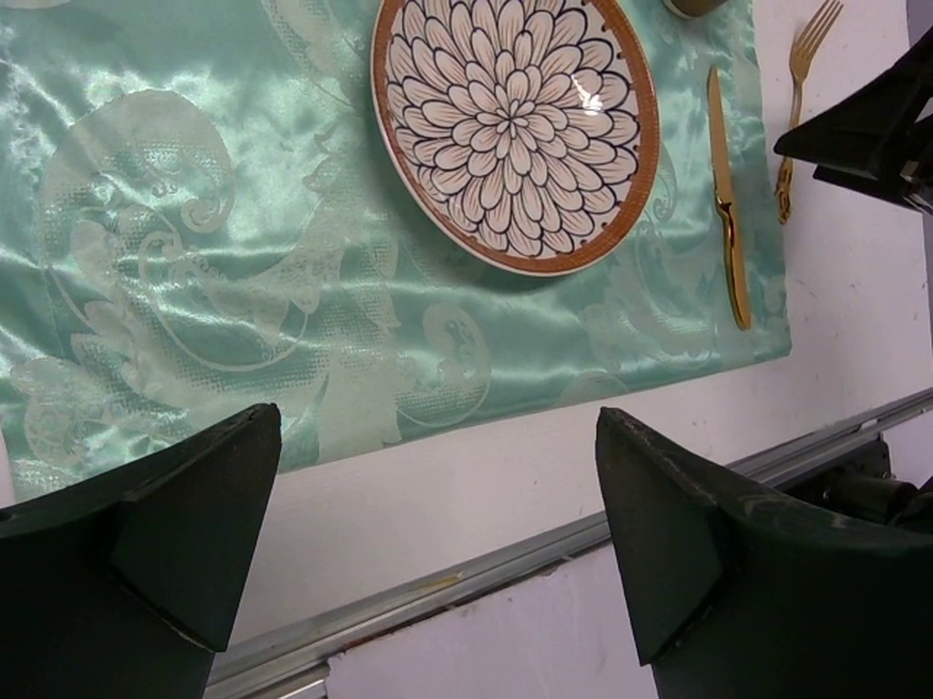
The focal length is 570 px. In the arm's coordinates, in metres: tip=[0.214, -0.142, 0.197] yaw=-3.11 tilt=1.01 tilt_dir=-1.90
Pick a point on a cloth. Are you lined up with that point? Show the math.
Cloth: pixel (219, 248)
Spot straight below the gripper: (283, 395)
Gap right in the image ≈ -0.033 m
Gap up in the image ≈ 0.077 m
Image right, in the arm's axes = (cos(yaw), sin(yaw)) = (cos(-3.11), sin(-3.11)) = (-1.000, -0.032)
Image up, in the arm's axes = (-sin(yaw), cos(yaw)) = (0.032, -1.000)
Move = gap right * image right + gap up * image up = -0.033 * (-1.000, -0.032) + 0.077 * (0.032, -1.000) = (0.035, -0.076) m
Goal = tip + move = (0.214, -0.142) + (0.035, -0.076) = (0.249, -0.218) m
Distance to move = sqrt(0.035^2 + (-0.076)^2) = 0.084 m
Lined up (within 0.02 m)? 0.084 >= 0.02, so no
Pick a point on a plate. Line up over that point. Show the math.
Plate: pixel (516, 105)
Spot straight below the gripper: (283, 395)
Gap right in the image ≈ 0.142 m
Gap up in the image ≈ 0.185 m
Image right, in the arm's axes = (cos(yaw), sin(yaw)) = (cos(-3.11), sin(-3.11)) = (-1.000, -0.032)
Image up, in the arm's axes = (-sin(yaw), cos(yaw)) = (0.032, -1.000)
Move = gap right * image right + gap up * image up = 0.142 * (-1.000, -0.032) + 0.185 * (0.032, -1.000) = (-0.136, -0.190) m
Goal = tip + move = (0.214, -0.142) + (-0.136, -0.190) = (0.078, -0.332) m
Distance to move = sqrt((-0.136)^2 + (-0.190)^2) = 0.234 m
Lined up before the move (within 0.02 m)? 0.234 >= 0.02, so no
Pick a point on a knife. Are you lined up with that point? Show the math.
Knife: pixel (726, 210)
Spot straight below the gripper: (283, 395)
Gap right in the image ≈ 0.355 m
Gap up in the image ≈ 0.147 m
Image right, in the arm's axes = (cos(yaw), sin(yaw)) = (cos(-3.11), sin(-3.11)) = (-1.000, -0.032)
Image up, in the arm's axes = (-sin(yaw), cos(yaw)) = (0.032, -1.000)
Move = gap right * image right + gap up * image up = 0.355 * (-1.000, -0.032) + 0.147 * (0.032, -1.000) = (-0.350, -0.158) m
Goal = tip + move = (0.214, -0.142) + (-0.350, -0.158) = (-0.136, -0.300) m
Distance to move = sqrt((-0.350)^2 + (-0.158)^2) = 0.384 m
Lined up (within 0.02 m)? 0.384 >= 0.02, so no
